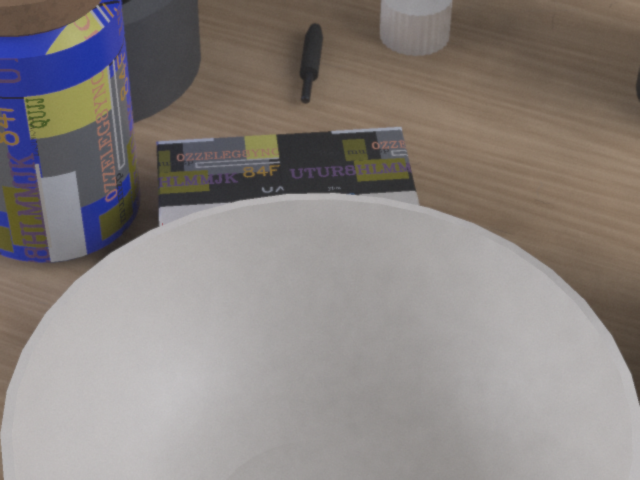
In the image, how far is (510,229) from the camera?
54.3 cm

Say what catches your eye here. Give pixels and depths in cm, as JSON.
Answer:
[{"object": "cap", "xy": [415, 25], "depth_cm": 61.1}]

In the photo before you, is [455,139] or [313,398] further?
[455,139]

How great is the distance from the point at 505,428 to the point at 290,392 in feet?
0.235

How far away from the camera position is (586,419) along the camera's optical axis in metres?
0.424

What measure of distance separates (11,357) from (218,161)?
102 millimetres

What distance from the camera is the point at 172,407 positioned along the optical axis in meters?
0.458

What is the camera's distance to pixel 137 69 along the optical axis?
22.46 inches

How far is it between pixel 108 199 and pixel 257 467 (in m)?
0.118

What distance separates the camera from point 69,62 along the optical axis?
46.5 cm

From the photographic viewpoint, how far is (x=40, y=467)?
40.7 cm

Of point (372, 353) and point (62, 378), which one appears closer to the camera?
point (62, 378)

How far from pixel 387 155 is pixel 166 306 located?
11.4 cm

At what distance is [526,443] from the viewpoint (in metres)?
0.442

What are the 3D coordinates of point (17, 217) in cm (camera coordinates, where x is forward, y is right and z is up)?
(50.4, -10.6, 0.8)

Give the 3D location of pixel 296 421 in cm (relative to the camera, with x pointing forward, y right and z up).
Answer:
(46.7, -0.8, -5.9)

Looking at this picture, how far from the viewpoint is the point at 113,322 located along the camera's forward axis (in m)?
0.445

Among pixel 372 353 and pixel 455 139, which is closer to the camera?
pixel 372 353
